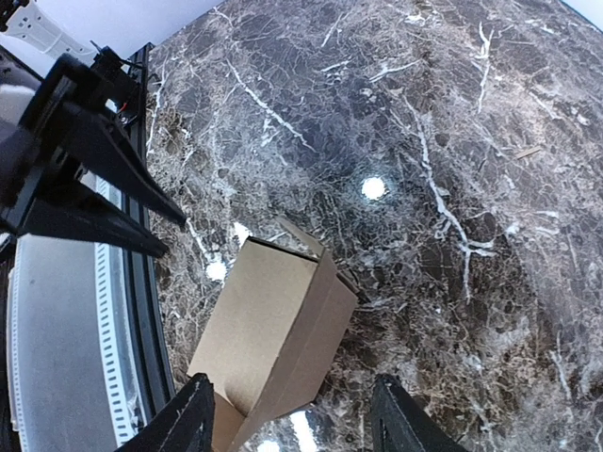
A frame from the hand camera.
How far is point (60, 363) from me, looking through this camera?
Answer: 400 mm
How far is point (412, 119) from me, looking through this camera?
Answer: 318 mm
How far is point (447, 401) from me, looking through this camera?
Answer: 216 mm
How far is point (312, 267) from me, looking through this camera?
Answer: 188 mm
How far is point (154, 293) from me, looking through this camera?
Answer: 370 mm
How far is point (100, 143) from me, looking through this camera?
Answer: 127 mm
